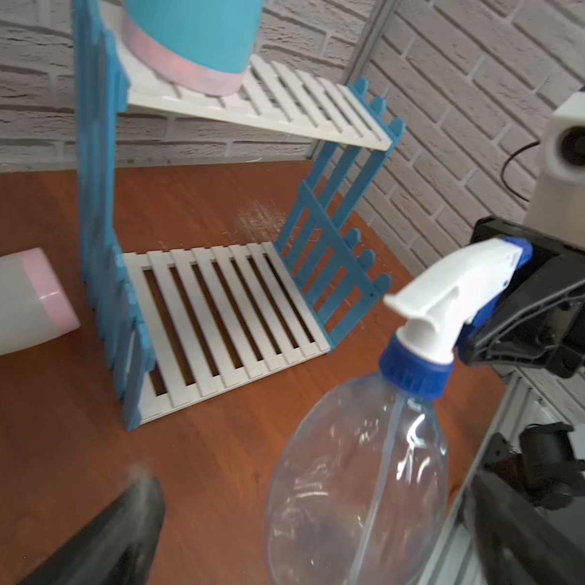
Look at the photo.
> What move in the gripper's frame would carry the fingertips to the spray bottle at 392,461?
right by 0.03 m, down by 0.03 m, forward by 0.03 m
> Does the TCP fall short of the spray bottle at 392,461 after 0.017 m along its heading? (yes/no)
yes
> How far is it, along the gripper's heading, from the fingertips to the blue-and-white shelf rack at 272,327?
0.35 m
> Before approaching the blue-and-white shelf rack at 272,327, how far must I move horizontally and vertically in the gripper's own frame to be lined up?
left by 0.07 m, down by 0.16 m
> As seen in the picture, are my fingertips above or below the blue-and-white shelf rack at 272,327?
below
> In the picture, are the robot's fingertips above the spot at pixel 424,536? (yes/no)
yes
